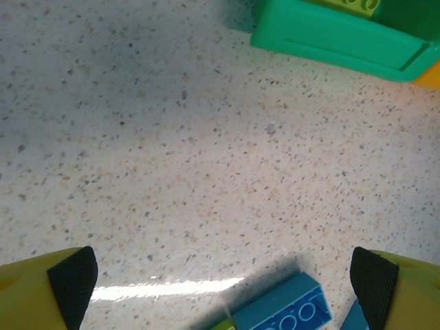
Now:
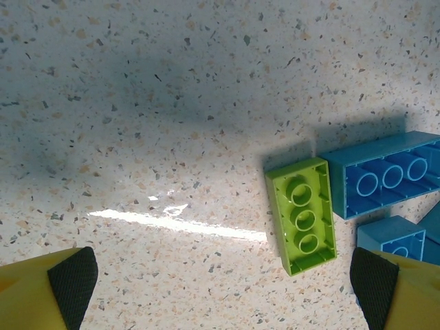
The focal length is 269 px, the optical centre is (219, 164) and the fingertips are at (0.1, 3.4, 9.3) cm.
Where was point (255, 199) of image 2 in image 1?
out of view
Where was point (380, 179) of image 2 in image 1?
[278, 329]
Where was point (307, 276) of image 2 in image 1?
out of view
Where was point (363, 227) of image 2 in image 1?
out of view
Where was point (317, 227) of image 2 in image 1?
out of view
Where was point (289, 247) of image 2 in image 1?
out of view
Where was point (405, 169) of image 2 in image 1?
[297, 315]
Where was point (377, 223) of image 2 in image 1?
out of view
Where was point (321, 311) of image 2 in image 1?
out of view
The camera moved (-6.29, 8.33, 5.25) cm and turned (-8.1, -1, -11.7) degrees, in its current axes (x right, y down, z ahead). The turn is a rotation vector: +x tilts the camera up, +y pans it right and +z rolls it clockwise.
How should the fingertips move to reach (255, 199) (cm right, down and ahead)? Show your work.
Match in image 1: out of view, so can't triangulate
Depth ≈ 15.0 cm
Right of the camera = (x − centre x) × depth ÷ focal length = (255 − 219) × 15.0 ÷ 269 = 2.0 cm
Down from the camera = (y − centre y) × depth ÷ focal length = (199 − 164) × 15.0 ÷ 269 = 2.0 cm
Offset = (right, down, depth) − fingertips = (2.0, 2.0, 15.0) − (0.1, 3.4, 9.3) = (1.9, -1.4, 5.7) cm
Between the fingers? no
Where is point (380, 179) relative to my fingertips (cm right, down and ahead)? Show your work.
Match in image 1: (278, 329)
Lens distortion: small
With the camera's turn undone = (278, 329) rotated by (8.1, 1, 11.7) degrees = (250, 289)
Shift in x = 250 − 380 = -130 px
Pixels from centre = 250 − 219 = 31 px
Depth = (focal length × move right − pixels from centre × move ahead) ÷ shift = (269 × (-6.29) − 31 × 5.25) ÷ (-130) = (-1692.01 − 162.75) ÷ (-130) = -1854.76 ÷ (-130) = 14.3 cm
Right of the camera = (x − centre x) × depth ÷ focal length = (380 − 219) × 14.3 ÷ 269 = 8.6 cm
Down from the camera = (y − centre y) × depth ÷ focal length = (179 − 164) × 14.3 ÷ 269 = 0.8 cm
Offset = (right, down, depth) − fingertips = (8.6, 0.8, 14.3) − (0.1, 3.4, 9.3) = (8.5, -2.6, 5.0) cm
Between the fingers? no
